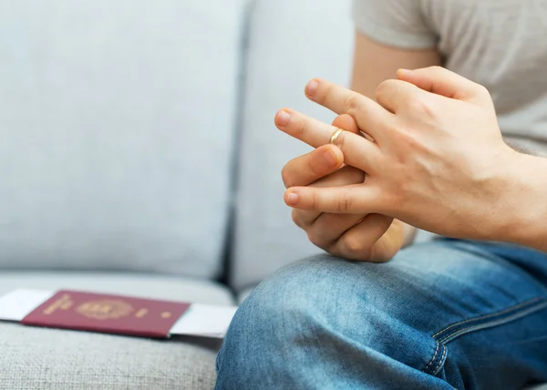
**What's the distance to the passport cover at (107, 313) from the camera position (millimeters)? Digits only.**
776

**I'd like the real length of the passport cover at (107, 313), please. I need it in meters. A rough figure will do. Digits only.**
0.12

